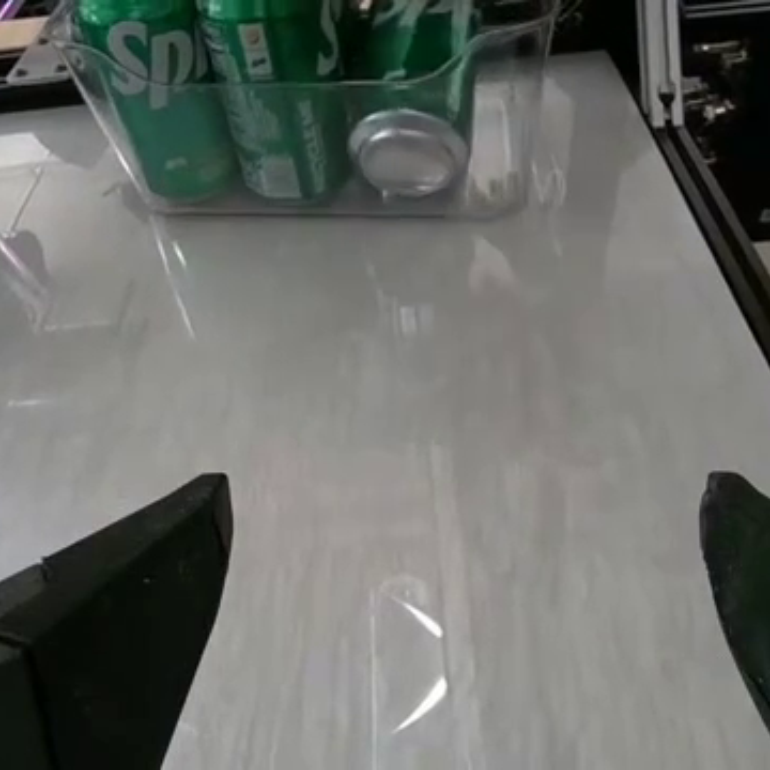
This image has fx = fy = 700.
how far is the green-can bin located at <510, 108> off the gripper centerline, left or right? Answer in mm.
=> Right by 44mm
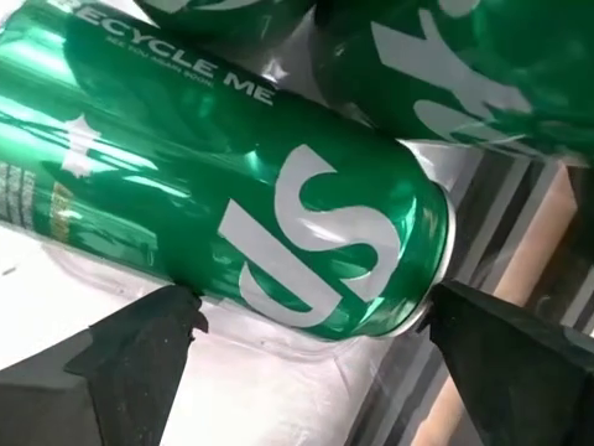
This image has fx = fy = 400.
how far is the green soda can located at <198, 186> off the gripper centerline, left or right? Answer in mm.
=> Left by 27mm
